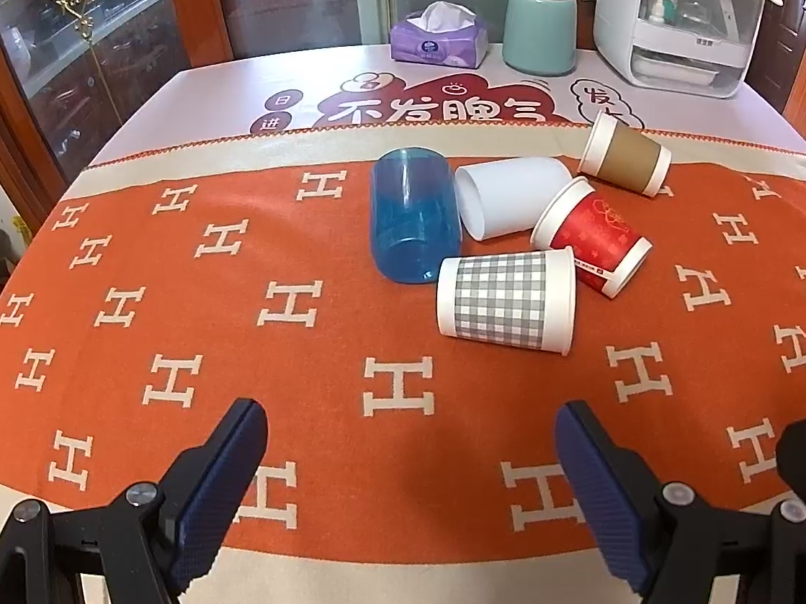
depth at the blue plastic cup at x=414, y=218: 32.5cm.
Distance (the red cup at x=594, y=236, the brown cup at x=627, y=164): 13.7cm.
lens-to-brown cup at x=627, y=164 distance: 38.9cm.
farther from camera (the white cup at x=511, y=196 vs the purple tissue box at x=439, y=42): The purple tissue box.
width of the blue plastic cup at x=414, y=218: 6.8cm.
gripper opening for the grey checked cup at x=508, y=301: 6.1cm.
